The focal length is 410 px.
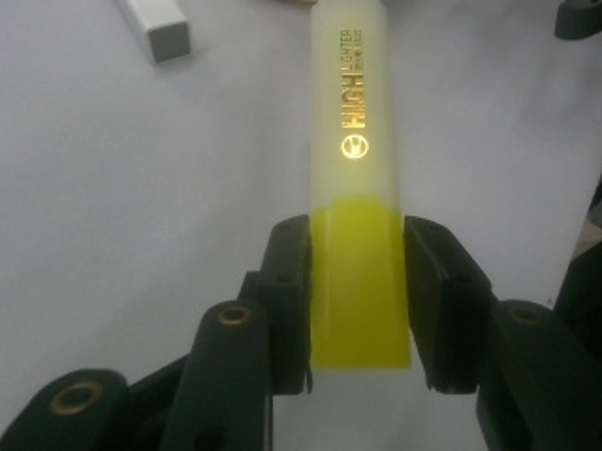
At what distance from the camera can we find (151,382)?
0.218ft

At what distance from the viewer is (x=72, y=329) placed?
13.1 cm

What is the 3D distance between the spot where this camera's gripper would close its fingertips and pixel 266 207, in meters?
0.06

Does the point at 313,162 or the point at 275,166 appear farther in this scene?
the point at 275,166

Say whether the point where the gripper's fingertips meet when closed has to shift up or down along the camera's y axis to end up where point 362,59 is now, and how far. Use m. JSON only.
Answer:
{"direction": "up", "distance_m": 0.051}

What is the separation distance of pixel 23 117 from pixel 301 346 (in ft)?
0.51

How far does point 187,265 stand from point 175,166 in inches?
1.65

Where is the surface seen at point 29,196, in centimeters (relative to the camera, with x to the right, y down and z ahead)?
(-9.7, -1.0, 14.9)

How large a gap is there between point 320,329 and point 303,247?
17 mm

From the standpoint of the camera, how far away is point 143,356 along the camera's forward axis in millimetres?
130

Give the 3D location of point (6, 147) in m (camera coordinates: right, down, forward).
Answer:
(-0.110, -0.029, 0.156)

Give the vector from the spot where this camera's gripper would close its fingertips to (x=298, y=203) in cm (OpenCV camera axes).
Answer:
(-1.5, -1.6, 4.8)

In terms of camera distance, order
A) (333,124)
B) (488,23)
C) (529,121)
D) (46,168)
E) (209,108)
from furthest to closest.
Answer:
1. (488,23)
2. (529,121)
3. (209,108)
4. (46,168)
5. (333,124)

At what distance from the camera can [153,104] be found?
173mm

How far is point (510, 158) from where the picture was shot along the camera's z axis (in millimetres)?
184

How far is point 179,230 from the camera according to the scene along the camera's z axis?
0.15 metres

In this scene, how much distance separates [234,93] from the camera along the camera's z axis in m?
0.18

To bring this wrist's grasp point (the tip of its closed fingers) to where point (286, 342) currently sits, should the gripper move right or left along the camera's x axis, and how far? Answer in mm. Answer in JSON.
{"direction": "left", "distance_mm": 17}

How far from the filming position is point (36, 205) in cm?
14.7

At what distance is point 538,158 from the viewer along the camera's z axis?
0.611 feet

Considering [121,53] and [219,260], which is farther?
[121,53]

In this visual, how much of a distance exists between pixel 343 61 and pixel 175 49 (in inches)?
4.17

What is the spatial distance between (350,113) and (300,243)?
0.114 ft

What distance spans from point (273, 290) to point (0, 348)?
4.10 inches

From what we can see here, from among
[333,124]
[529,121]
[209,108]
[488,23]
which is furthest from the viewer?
[488,23]

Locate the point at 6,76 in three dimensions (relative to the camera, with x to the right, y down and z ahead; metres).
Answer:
(-0.120, -0.061, 0.170)

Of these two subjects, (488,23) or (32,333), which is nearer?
(32,333)
